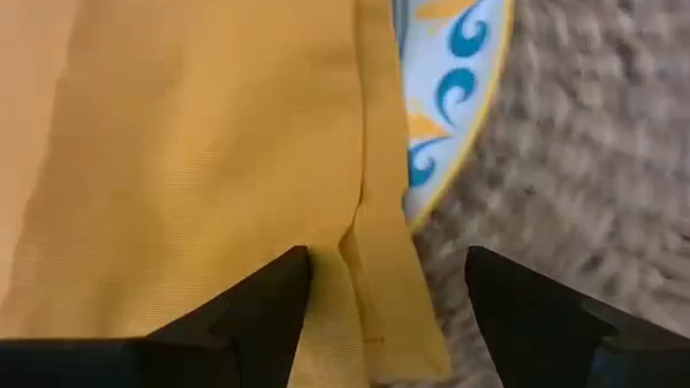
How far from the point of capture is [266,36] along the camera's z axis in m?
0.122

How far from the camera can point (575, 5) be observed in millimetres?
111

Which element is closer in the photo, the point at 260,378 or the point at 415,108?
the point at 260,378

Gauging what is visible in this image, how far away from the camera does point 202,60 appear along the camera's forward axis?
0.127 meters

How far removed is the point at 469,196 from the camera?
115mm

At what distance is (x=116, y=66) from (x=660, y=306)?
187 millimetres

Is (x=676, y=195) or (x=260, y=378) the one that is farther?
(x=676, y=195)

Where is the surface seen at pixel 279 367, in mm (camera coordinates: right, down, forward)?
(-14, 37, 78)

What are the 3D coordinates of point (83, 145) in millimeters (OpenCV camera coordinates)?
(-91, -17, 131)

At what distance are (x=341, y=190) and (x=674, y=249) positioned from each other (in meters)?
0.093

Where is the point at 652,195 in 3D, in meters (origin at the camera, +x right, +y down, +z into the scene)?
(0.086, 0.000, 0.101)

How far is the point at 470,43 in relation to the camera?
104 millimetres

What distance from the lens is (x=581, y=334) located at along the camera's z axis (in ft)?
0.197

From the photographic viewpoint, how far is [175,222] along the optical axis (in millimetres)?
122

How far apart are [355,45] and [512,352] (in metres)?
0.096

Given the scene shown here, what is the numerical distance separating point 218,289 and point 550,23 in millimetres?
132

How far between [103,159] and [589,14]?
0.537 feet

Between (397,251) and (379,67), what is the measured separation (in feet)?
0.187

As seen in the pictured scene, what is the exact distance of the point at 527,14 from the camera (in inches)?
4.52

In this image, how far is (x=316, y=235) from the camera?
112 millimetres

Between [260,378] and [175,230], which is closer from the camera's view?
[260,378]

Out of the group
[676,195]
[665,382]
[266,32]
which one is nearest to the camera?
[665,382]

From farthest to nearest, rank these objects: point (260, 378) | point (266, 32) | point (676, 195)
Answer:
1. point (266, 32)
2. point (676, 195)
3. point (260, 378)
